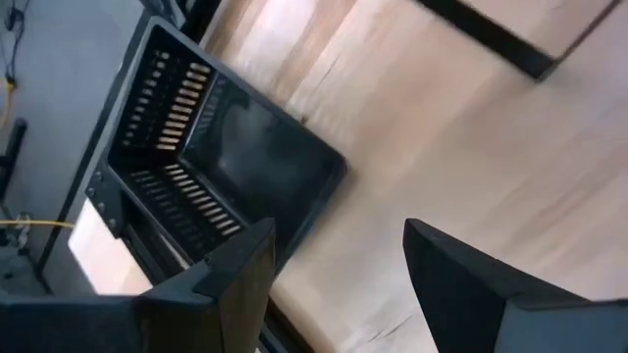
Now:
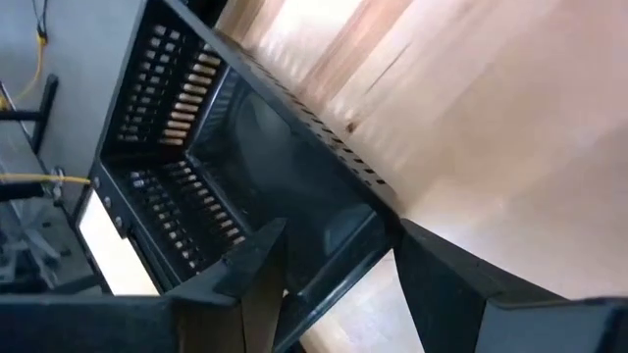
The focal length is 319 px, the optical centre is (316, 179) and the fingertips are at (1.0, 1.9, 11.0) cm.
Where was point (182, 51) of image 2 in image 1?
[176, 70]
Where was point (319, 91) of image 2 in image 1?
[280, 93]
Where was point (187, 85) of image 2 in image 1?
[179, 98]
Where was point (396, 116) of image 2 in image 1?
[336, 107]
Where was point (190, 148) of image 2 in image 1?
[182, 153]
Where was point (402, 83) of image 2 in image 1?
[337, 84]
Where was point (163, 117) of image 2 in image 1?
[160, 126]
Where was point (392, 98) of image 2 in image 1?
[331, 95]
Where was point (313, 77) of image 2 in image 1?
[275, 83]
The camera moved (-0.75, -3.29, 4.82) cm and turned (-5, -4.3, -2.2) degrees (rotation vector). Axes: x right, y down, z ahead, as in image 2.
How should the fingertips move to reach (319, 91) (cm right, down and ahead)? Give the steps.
Same point in image 1: (280, 93)
Lens distortion: small
Corrected for the turn = (280, 93) rotated by (5, 4.3, 2.2) degrees = (307, 62)
Disparity in y = 62 - 91 = -29 px
Pixels from centre = 62 - 179 = -117 px
Depth = (focal length * move down - pixels from centre * move ahead) / disparity = (319 * (-3.29) - (-117) * 4.82) / (-29) = (-1049.51 - (-563.94)) / (-29) = -485.57 / (-29) = 16.7 cm
Right of the camera = (x - centre x) * depth / focal length = (319 - 316) * 16.7 / 319 = 0.2 cm
Down from the camera = (y - centre y) * depth / focal length = (91 - 179) * 16.7 / 319 = -4.6 cm
Offset = (right, down, depth) - fingertips = (0.2, -4.6, 16.7) - (1.0, 1.9, 11.0) = (-0.8, -6.5, 5.7) cm
Would the fingertips close on that exact spot? no
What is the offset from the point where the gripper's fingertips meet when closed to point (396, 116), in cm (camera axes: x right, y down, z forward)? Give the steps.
Same point in image 1: (336, 107)
Lens distortion: small
Corrected for the turn = (336, 107) rotated by (5, 4.3, 2.2) degrees = (364, 78)
Disparity in y = 78 - 116 = -38 px
Pixels from centre = 78 - 179 = -101 px
Depth = (focal length * move down - pixels from centre * move ahead) / disparity = (319 * (-3.29) - (-101) * 4.82) / (-38) = (-1049.51 - (-486.82)) / (-38) = -562.69 / (-38) = 14.8 cm
Right of the camera = (x - centre x) * depth / focal length = (396 - 316) * 14.8 / 319 = 3.7 cm
Down from the camera = (y - centre y) * depth / focal length = (116 - 179) * 14.8 / 319 = -2.9 cm
Offset = (right, down, depth) - fingertips = (3.7, -2.9, 14.8) - (1.0, 1.9, 11.0) = (2.7, -4.8, 3.8) cm
Would the fingertips close on that exact spot? no
